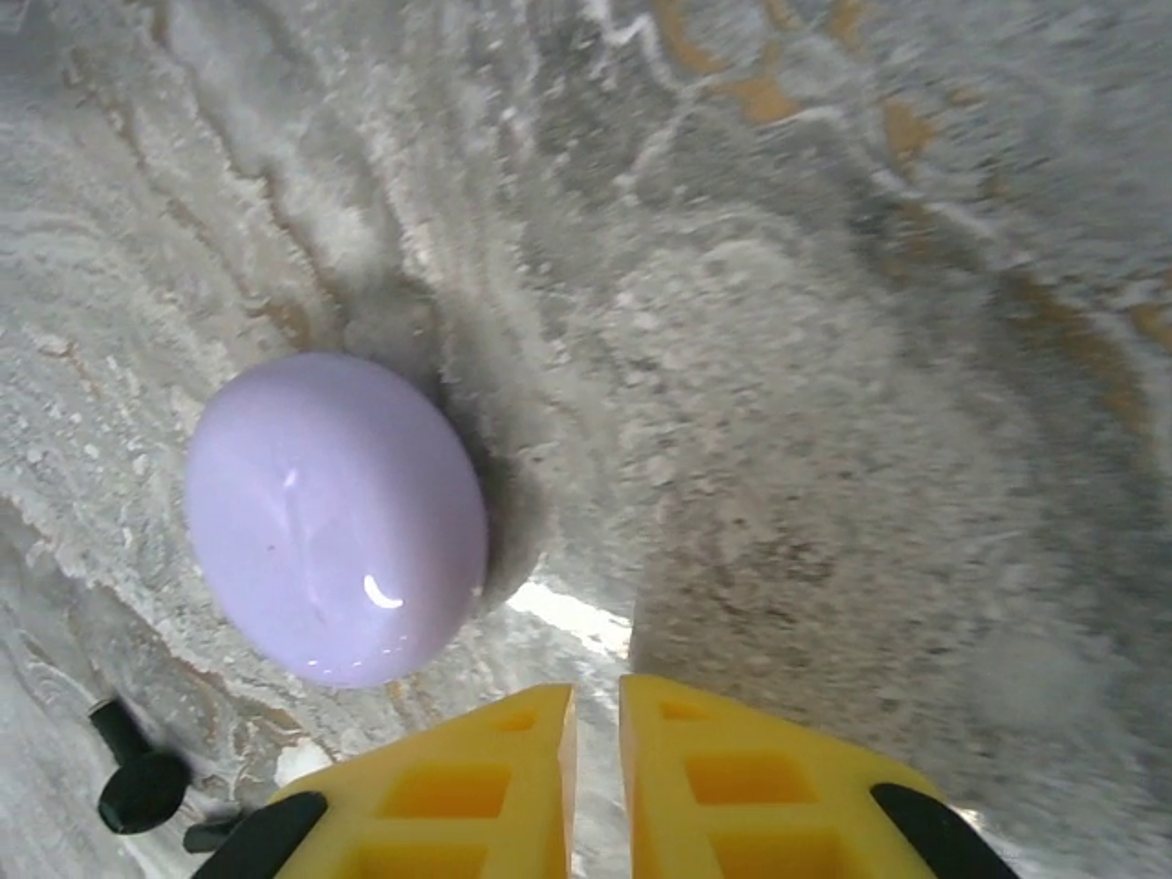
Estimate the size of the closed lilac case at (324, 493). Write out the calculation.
Physical span: about 4.7 cm
Edge pixels: (261, 365), (413, 670)
Apparent span = sqrt((413 - 261)^2 + (670 - 365)^2) = 341 px
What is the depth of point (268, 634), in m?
0.100
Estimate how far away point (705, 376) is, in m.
0.087
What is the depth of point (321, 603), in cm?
9.3
